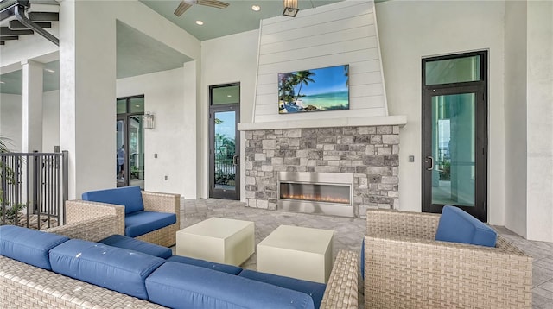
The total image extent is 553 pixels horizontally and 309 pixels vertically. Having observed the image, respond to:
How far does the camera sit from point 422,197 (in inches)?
169

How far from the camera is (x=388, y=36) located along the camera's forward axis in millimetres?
4465

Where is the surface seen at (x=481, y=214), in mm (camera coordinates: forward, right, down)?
(4012, 3320, 972)

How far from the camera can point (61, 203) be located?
11.6 feet

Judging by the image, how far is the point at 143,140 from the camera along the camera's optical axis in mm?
6852

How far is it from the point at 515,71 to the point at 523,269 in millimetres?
3584

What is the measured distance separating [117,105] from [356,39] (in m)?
6.80

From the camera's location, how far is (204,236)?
230cm

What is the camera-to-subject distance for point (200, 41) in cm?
604

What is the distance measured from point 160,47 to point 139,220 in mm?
3963

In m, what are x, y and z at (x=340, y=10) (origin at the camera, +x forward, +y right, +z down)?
(4.54, 1.18, -2.64)

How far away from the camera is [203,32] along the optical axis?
5594mm

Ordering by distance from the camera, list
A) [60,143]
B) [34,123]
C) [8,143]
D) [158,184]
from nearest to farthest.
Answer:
[60,143] < [34,123] < [158,184] < [8,143]

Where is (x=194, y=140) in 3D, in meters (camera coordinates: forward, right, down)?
(5.94, -1.96, -0.34)

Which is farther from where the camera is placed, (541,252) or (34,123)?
(34,123)

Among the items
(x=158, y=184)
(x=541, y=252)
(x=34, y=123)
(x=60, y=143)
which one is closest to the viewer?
(x=541, y=252)

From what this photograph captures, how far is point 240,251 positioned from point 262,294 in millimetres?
1689

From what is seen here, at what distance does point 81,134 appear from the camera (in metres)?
3.54

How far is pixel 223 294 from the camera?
2.88ft

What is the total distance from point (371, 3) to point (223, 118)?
3840 millimetres

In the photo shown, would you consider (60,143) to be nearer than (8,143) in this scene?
Yes

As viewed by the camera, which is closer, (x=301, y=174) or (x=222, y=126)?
(x=301, y=174)

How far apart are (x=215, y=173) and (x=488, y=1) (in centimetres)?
602
